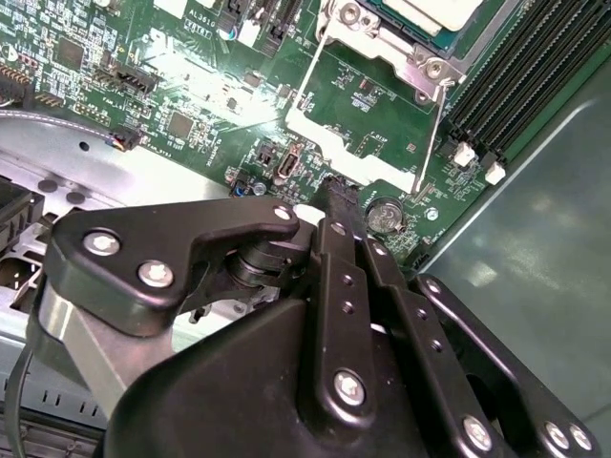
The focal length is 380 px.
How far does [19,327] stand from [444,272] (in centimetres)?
21.6

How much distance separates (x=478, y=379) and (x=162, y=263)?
8.7 centimetres

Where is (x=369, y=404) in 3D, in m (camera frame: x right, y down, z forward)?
(0.011, 0.030, 0.063)

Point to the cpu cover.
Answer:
[387, 45]

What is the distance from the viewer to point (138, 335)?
0.229 feet

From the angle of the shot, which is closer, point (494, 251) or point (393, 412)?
point (393, 412)

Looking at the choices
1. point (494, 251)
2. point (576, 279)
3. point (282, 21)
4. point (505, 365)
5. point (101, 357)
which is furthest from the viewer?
point (494, 251)

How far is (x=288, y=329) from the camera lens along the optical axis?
0.079 meters

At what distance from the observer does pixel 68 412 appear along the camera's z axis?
0.200 m

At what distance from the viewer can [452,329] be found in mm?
109

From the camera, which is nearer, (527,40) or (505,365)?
(505,365)

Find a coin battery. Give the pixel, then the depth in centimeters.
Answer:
(384, 216), 21.7 centimeters

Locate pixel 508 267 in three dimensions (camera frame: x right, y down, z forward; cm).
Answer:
(9.6, 1.9, 17.8)

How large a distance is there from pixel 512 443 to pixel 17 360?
0.185 m

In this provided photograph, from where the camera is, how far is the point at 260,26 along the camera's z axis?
158 millimetres

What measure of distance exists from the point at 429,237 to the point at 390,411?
172 millimetres

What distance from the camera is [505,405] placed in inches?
3.60

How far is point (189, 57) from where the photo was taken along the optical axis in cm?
17.8

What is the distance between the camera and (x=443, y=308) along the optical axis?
0.111m
